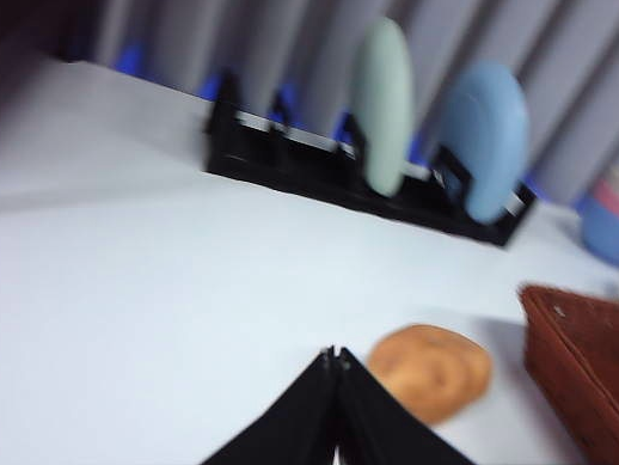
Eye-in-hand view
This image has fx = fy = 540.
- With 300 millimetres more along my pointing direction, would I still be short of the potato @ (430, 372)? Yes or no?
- No
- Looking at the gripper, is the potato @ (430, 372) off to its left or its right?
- Confirmed: right.
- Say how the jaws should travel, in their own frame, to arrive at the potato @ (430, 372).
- It's 59 millimetres to the right, 113 millimetres down and 174 millimetres forward in the gripper's frame.
